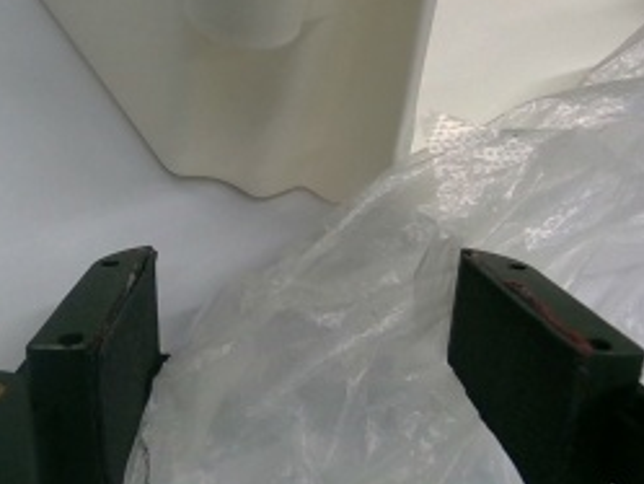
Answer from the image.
the surface at x=197, y=451/the surface at x=174, y=252 closer to camera - The surface at x=197, y=451
the surface at x=14, y=402/the surface at x=122, y=174 closer to camera - The surface at x=14, y=402
the surface at x=469, y=394/the surface at x=505, y=221 closer to camera - The surface at x=469, y=394
the surface at x=128, y=172 z distance from camera - 13.7 cm
